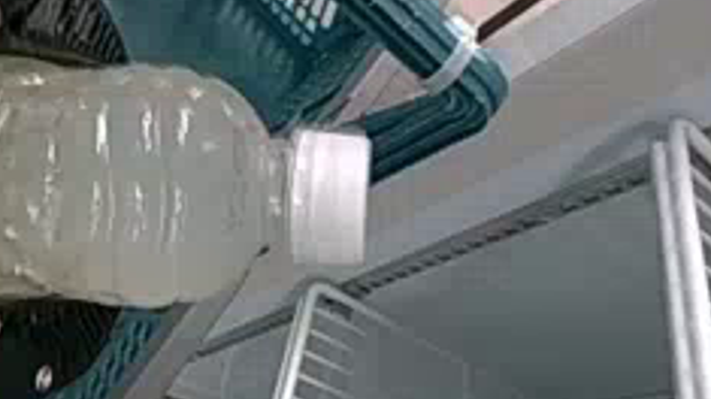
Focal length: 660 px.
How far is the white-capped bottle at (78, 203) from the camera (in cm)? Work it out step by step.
Physical size ≈ 5.0 cm
Endpoints: (77, 297), (81, 67)
Apparent size = √((81 - 77)² + (297 - 67)²) = 230 px
Depth = focal length × physical size / apparent size = 660 × 5.0 / 230 = 14.3 cm
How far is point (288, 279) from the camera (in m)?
0.50
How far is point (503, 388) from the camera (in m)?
0.60
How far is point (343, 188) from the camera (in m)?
0.15
